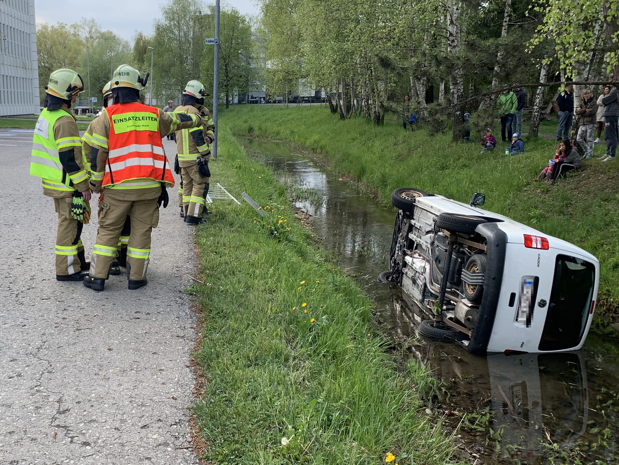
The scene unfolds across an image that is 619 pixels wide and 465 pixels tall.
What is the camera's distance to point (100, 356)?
417 cm

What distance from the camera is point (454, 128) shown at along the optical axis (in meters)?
15.9

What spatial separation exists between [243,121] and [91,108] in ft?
77.0

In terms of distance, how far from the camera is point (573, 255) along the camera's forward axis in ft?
18.0

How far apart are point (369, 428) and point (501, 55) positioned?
8450 millimetres

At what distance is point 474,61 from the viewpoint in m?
9.98

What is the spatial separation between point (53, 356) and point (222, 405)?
149 cm

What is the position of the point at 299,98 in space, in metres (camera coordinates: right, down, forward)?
(-1.07, -14.86, 59.94)

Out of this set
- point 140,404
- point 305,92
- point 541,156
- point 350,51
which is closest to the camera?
point 140,404

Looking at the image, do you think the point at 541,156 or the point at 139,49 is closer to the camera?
the point at 541,156

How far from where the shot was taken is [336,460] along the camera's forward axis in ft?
10.3

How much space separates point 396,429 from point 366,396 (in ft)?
1.00

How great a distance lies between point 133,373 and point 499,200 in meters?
9.46

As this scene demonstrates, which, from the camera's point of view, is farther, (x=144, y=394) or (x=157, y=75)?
(x=157, y=75)

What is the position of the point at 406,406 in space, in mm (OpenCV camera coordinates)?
(799, 1422, 4410)

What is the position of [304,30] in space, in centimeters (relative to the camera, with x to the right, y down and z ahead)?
(-26, -1139, 3031)

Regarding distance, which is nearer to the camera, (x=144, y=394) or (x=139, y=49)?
(x=144, y=394)

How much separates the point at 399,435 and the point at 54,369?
2.52m

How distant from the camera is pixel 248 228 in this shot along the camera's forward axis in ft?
28.9

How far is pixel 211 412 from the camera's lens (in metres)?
3.51

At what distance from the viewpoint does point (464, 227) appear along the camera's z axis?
5.80 m

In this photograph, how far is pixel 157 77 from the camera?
6294cm

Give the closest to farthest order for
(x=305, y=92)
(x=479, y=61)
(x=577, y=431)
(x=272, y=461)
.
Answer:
(x=272, y=461) → (x=577, y=431) → (x=479, y=61) → (x=305, y=92)
